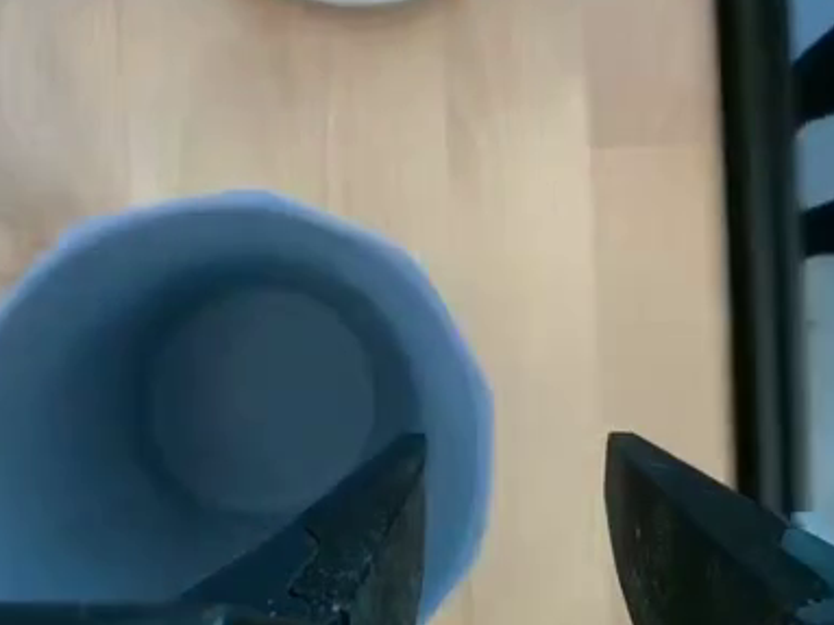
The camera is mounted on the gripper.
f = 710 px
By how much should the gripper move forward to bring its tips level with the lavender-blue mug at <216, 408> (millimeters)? 90
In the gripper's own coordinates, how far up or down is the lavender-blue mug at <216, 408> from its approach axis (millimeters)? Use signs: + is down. 35
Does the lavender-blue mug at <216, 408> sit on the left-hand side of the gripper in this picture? yes
